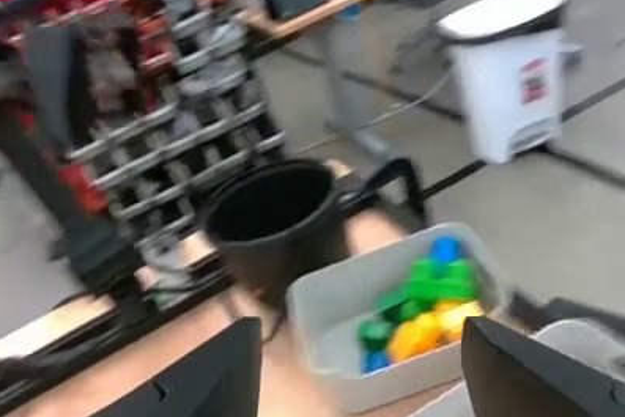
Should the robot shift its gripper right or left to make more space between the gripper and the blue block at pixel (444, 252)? Left
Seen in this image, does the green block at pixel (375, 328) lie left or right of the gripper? Right
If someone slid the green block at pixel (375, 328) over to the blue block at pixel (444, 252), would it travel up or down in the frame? Up
